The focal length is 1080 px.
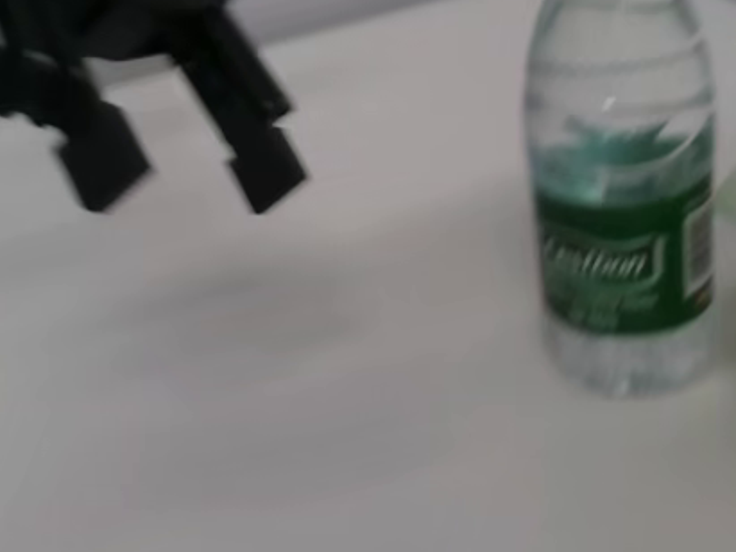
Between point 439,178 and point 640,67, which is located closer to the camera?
point 640,67

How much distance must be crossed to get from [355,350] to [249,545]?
108 mm

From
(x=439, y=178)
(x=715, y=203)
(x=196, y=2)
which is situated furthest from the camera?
(x=439, y=178)

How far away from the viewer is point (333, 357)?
44.3 cm

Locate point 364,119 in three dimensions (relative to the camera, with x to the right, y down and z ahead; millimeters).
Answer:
(-2, -93, 639)

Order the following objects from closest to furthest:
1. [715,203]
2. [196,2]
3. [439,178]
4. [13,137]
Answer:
[196,2] < [715,203] < [439,178] < [13,137]

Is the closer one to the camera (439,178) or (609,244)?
(609,244)

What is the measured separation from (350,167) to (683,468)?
280mm

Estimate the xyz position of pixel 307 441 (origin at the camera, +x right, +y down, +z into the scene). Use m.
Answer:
(-0.023, 0.061, 0.401)

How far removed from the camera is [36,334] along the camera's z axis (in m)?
0.491

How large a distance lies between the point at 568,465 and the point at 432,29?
443 millimetres

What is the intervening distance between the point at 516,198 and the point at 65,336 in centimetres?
22.4

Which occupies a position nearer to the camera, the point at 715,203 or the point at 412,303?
the point at 715,203

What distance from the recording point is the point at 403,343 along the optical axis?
0.443 meters

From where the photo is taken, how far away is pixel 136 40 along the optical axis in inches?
13.50

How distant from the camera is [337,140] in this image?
2.035ft

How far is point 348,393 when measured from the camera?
16.58 inches

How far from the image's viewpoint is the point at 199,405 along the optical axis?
428 mm

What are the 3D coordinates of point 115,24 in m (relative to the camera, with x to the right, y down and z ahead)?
(-0.078, -0.078, 0.334)

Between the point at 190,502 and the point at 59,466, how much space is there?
61 mm

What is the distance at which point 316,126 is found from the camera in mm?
642

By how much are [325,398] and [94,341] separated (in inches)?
4.77

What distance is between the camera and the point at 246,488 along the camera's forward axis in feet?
1.260
